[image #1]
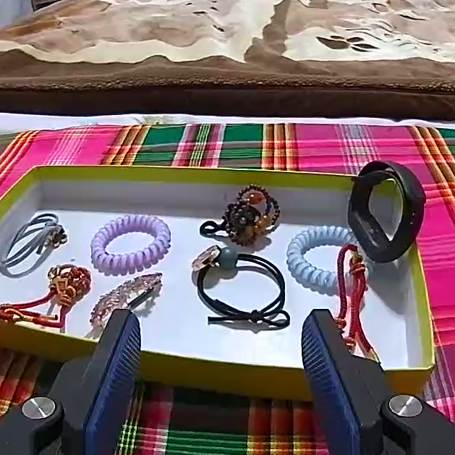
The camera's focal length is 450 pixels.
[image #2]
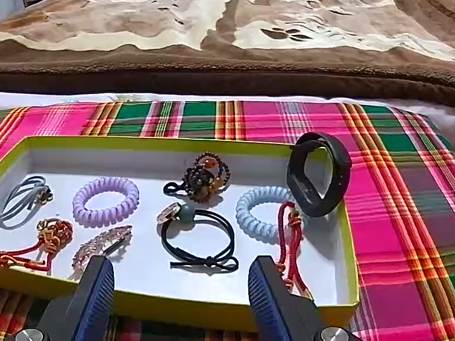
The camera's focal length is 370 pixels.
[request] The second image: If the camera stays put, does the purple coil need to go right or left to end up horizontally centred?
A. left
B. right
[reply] B. right
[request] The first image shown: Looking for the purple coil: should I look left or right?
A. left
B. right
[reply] A. left
